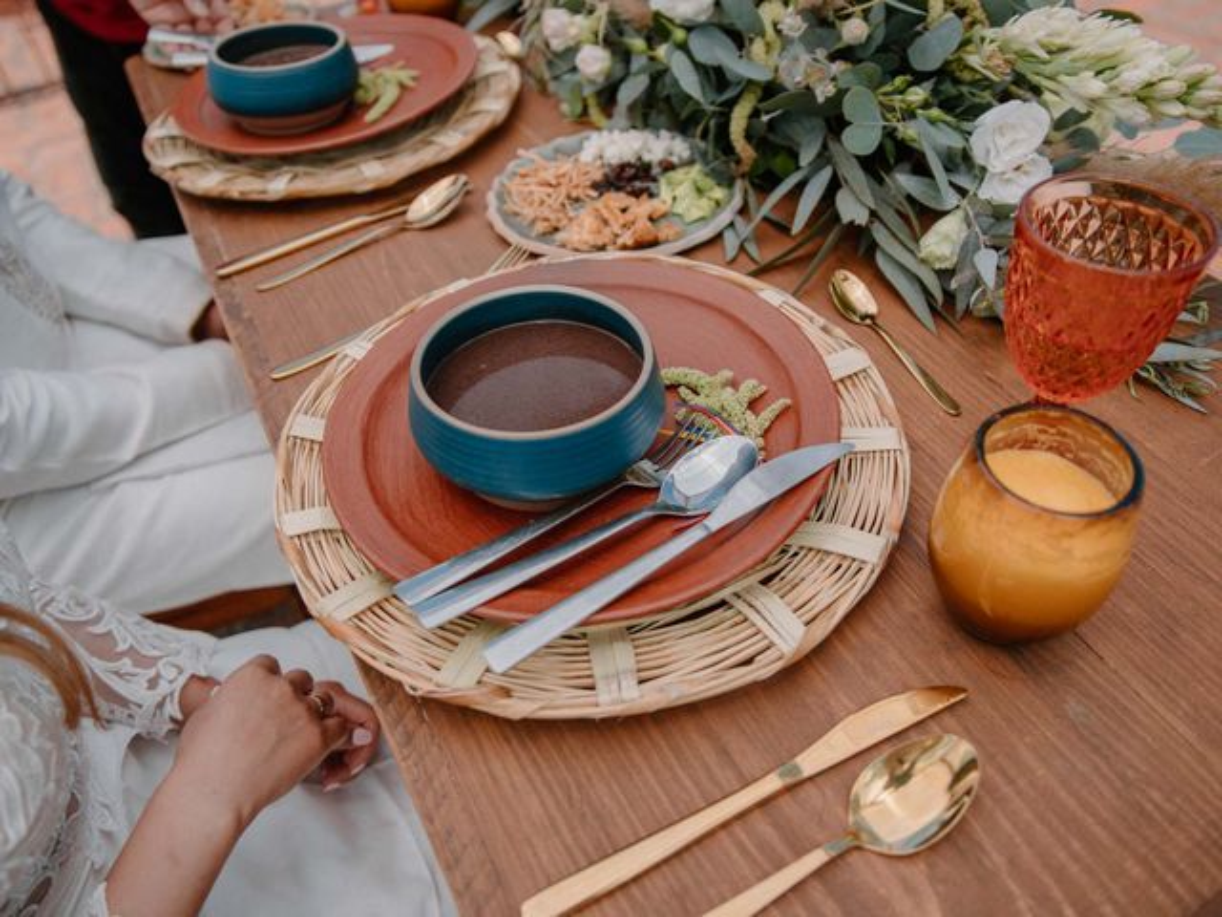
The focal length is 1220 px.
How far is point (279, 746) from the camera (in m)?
0.684
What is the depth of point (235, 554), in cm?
99.8
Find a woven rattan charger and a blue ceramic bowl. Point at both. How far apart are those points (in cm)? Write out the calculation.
Woven rattan charger: pixel (642, 646), depth ≈ 58.1 cm
Blue ceramic bowl: pixel (543, 447), depth ≈ 56.0 cm
Gap across the image ≈ 10.5 cm
Depth gap = 58.1 − 56.0 = 2.1 cm
Straight-line distance = √(gap across the image² + depth gap²) = √(10.5² + 2.1²) = 10.7 cm
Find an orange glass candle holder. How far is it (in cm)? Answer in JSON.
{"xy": [1035, 522], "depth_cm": 53.4}
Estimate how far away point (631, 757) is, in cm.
56.7
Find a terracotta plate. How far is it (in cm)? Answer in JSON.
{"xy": [461, 518], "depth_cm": 61.3}
